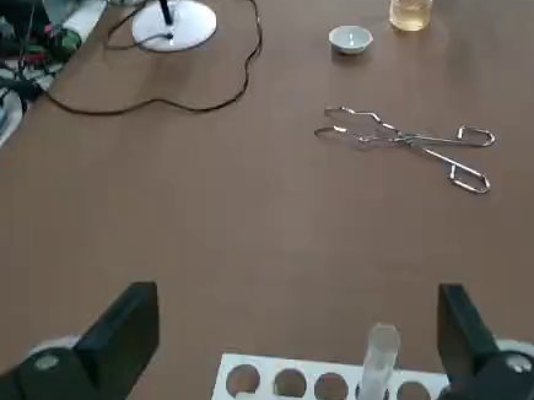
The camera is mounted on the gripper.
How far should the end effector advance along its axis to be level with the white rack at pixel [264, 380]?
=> ~154 millimeters.
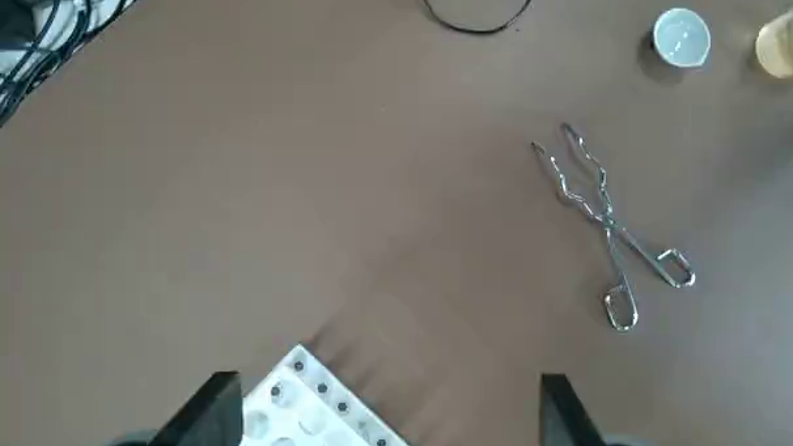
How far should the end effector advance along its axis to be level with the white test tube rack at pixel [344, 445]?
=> ~250 millimeters.
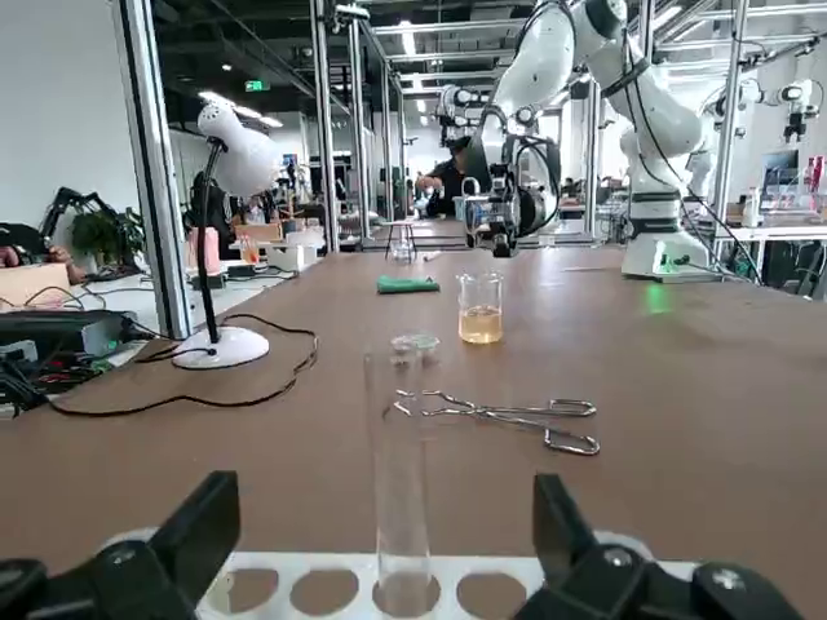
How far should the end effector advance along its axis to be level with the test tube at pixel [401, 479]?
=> ~232 millimeters.
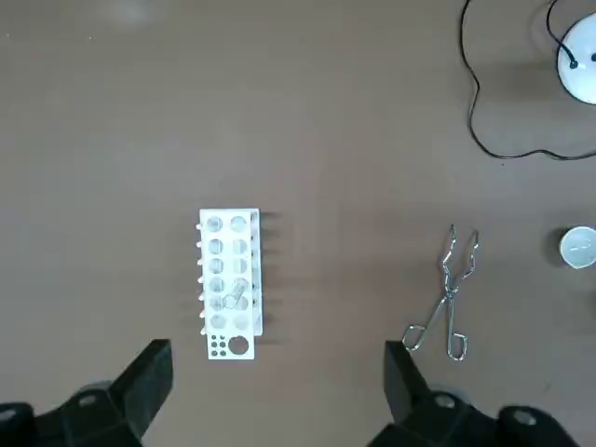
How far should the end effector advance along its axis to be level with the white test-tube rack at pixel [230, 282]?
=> ~363 millimeters.
